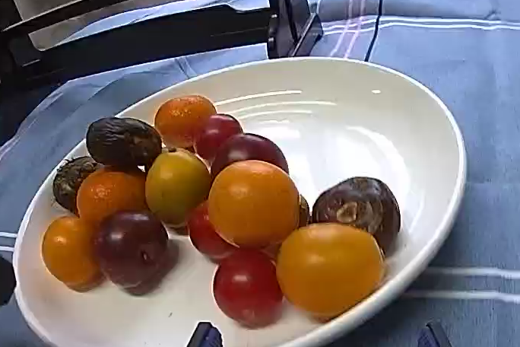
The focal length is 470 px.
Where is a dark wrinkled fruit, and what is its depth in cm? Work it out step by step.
Position in the image: (363, 202)
Opposite edges: (324, 191), (400, 224)
Span in the image = √((400 - 324)² + (224 - 191)²) = 83 px
Actual span ≈ 3.9 cm
Distance = focal length · actual span / span in the image = 470 · 3.9 / 83 = 22.1 cm
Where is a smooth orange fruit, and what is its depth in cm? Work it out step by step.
Position in the image: (252, 195)
Opposite edges: (208, 203), (298, 203)
Span in the image = 298 - 208 = 90 px
Actual span ≈ 3.8 cm
Distance = focal length · actual span / span in the image = 470 · 3.8 / 90 = 19.8 cm
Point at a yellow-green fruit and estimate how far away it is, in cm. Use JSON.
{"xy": [176, 182], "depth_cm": 23.2}
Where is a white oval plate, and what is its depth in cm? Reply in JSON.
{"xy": [341, 120], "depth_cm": 29.7}
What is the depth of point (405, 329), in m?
0.188
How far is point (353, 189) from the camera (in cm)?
21.3
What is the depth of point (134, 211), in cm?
21.6
